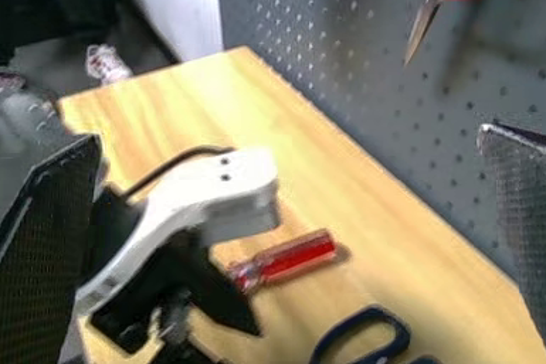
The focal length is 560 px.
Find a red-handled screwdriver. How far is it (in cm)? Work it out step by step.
Pixel: (314, 249)
Opposite edges: (277, 245), (289, 278)
Apparent size = sqrt((289 - 277)^2 + (278 - 245)^2) = 35 px
Real size ≈ 2.7 cm
Depth = focal length * real size / apparent size = 560 * 2.7 / 35 = 43.2 cm
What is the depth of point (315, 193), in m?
0.498
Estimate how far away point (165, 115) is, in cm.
63.1
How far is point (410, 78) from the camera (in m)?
0.477
